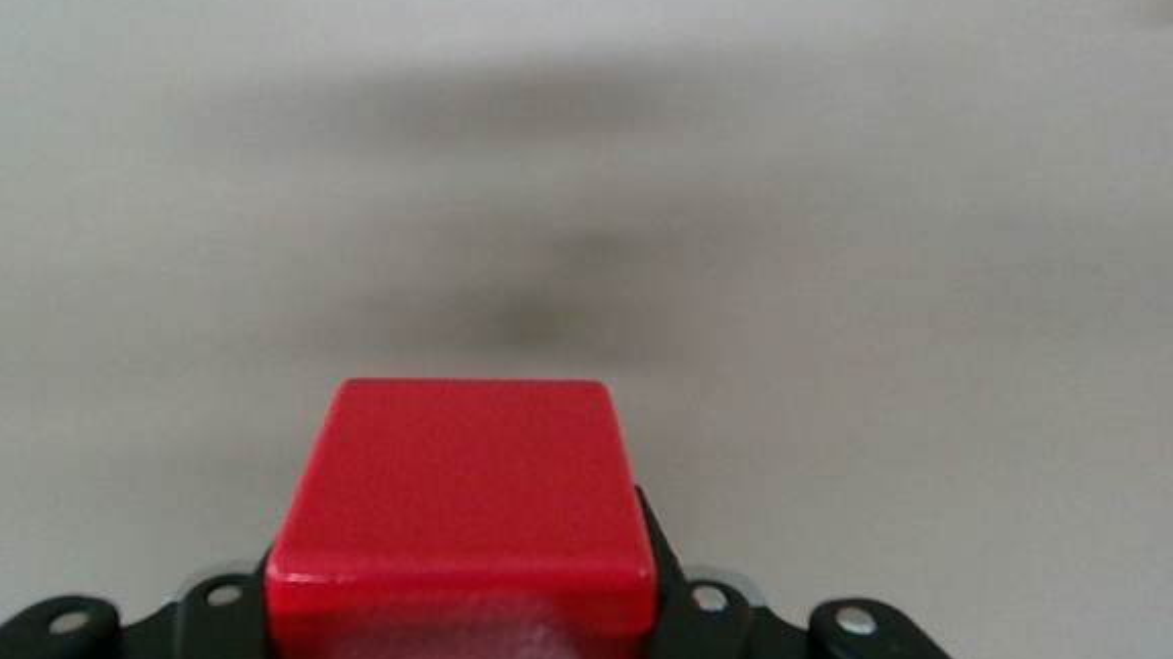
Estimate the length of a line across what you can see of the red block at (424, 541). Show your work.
Physical size ≈ 5.0 cm
Opposite edges: (276, 541), (647, 541)
Size in pixels = 647 − 276 = 371 px
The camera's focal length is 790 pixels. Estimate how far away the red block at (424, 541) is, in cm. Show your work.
Distance from the camera = focal length × physical size ÷ size in pixels = 790 × 5.0 ÷ 371 = 10.6 cm
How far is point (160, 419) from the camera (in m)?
0.344
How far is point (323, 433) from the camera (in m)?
0.128
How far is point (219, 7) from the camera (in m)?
0.292
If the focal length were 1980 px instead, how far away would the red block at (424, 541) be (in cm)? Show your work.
Distance from the camera = focal length × physical size ÷ size in pixels = 1980 × 5.0 ÷ 371 = 26.7 cm
